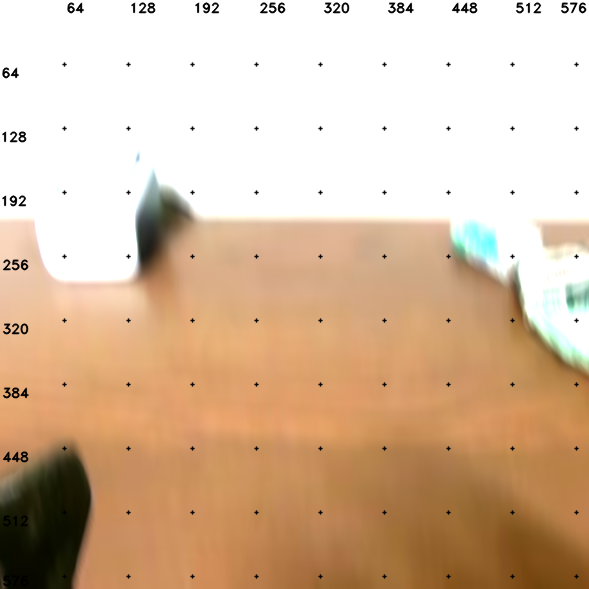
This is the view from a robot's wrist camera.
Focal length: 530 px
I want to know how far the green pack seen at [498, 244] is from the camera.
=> Close to 50.3 cm.
